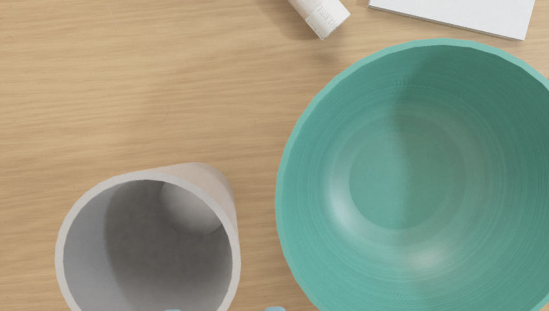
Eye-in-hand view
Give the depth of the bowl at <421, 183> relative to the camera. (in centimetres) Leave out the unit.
26.7
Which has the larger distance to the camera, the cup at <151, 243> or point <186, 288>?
cup at <151, 243>
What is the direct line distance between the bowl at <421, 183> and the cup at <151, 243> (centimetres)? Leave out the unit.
16.0
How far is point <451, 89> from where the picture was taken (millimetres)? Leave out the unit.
242
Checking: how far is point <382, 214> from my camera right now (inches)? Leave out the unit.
10.6
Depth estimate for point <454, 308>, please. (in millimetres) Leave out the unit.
239
